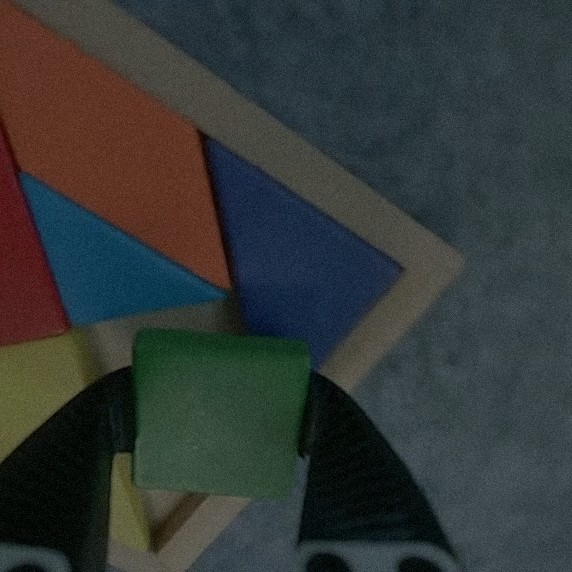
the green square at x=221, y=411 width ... 3.4 centimetres
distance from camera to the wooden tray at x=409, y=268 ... 11.5 centimetres
